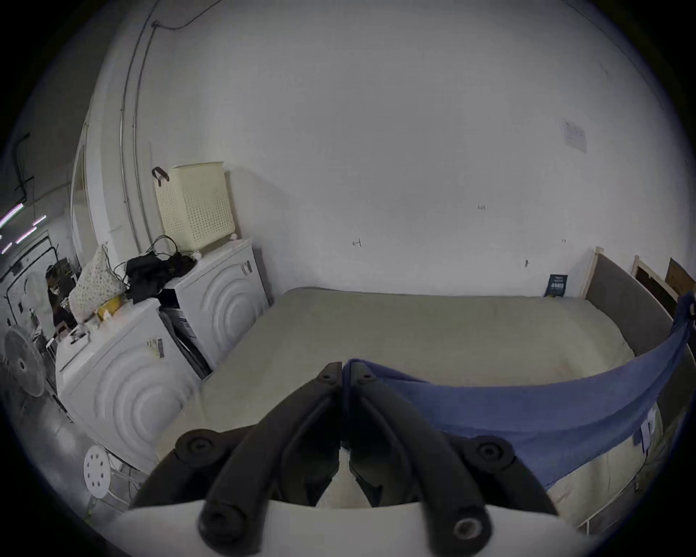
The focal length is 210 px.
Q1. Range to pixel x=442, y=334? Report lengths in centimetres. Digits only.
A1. 76.1

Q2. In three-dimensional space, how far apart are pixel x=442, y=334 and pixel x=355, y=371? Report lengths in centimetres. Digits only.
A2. 78.4

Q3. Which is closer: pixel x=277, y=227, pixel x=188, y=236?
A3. pixel x=188, y=236

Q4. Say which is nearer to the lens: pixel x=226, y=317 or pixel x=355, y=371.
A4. pixel x=355, y=371

